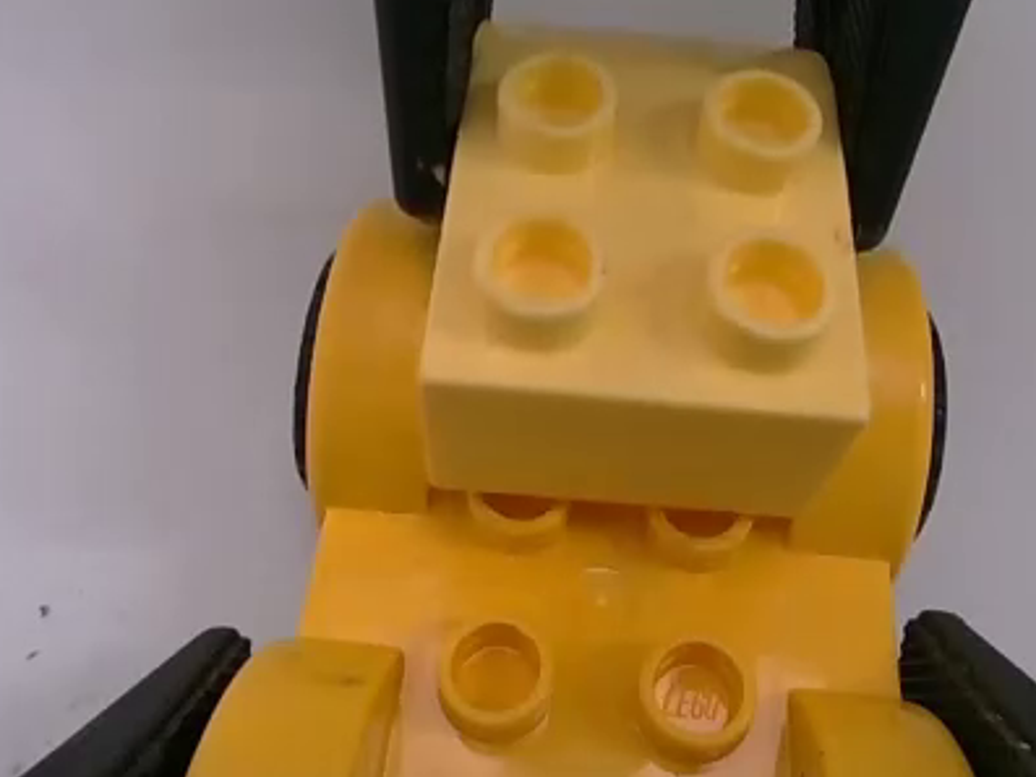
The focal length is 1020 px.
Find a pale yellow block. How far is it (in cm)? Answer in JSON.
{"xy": [645, 439], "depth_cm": 7.5}
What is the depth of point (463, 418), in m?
0.075
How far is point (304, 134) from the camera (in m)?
0.147
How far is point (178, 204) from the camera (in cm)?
13.9
